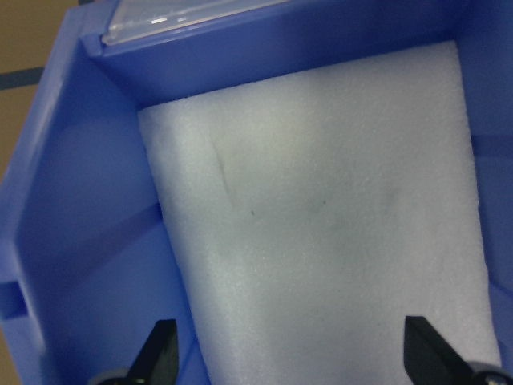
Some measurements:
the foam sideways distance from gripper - right by 2.0 cm
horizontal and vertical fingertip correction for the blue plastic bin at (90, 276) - left by 7.5 cm, up by 2.9 cm
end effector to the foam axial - 5.3 cm
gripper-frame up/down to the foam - up by 5.1 cm
